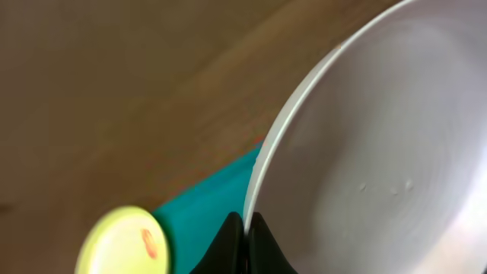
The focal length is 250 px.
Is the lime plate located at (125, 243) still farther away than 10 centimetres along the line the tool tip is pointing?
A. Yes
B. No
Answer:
A.
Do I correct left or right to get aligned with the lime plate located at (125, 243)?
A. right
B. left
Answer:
B.
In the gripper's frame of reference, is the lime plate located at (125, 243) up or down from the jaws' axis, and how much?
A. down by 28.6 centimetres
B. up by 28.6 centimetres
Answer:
A.
